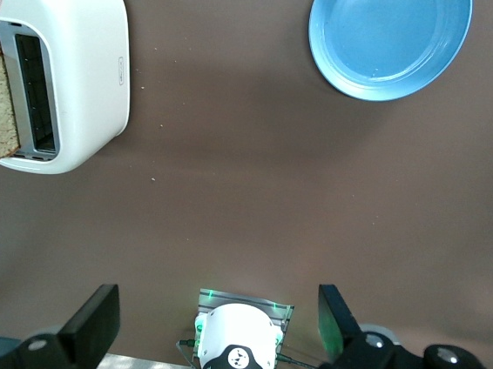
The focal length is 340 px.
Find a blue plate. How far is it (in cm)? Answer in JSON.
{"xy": [390, 14], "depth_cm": 43.8}
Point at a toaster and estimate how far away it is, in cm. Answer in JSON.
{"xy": [53, 14], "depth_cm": 32.0}
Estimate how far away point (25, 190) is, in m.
0.61
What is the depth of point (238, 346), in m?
0.61
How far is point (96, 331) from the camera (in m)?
0.13
